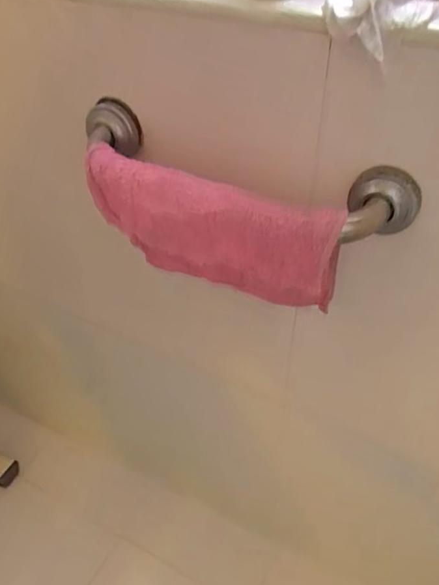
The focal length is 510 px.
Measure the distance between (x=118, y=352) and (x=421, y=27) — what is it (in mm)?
652

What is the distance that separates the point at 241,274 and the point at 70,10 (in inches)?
10.82

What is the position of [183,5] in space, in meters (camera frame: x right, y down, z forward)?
(-0.030, -0.227, 0.440)

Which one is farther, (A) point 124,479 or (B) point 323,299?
(A) point 124,479

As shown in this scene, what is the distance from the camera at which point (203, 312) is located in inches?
28.05

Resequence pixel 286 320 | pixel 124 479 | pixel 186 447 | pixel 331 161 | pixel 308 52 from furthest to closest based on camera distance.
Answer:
pixel 124 479 → pixel 186 447 → pixel 286 320 → pixel 331 161 → pixel 308 52

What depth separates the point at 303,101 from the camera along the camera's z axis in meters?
0.452

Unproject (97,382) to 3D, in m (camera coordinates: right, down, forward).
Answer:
(-0.242, 0.180, 0.993)

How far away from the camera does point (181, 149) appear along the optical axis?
56.1cm

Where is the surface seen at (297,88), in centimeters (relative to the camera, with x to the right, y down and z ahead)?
(6.4, -16.4, 44.5)

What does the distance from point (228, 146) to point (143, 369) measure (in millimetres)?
451

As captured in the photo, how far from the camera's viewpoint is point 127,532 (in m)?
1.113

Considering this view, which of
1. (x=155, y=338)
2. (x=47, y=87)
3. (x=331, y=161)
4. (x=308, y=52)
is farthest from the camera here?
(x=155, y=338)

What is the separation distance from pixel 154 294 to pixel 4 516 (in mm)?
818

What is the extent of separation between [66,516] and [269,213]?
40.38 inches

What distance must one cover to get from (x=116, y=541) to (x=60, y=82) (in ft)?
3.172

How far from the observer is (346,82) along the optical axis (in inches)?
15.99

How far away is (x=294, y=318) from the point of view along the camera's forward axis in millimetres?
663

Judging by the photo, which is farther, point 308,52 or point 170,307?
point 170,307

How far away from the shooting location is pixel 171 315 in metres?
0.737

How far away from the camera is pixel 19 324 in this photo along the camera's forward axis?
0.974 metres

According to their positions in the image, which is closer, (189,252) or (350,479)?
(189,252)

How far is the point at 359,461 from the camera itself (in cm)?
70.9
